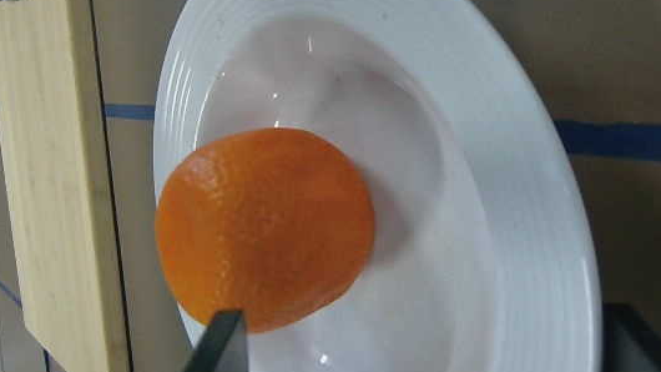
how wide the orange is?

76 millimetres

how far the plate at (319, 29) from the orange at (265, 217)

68 millimetres

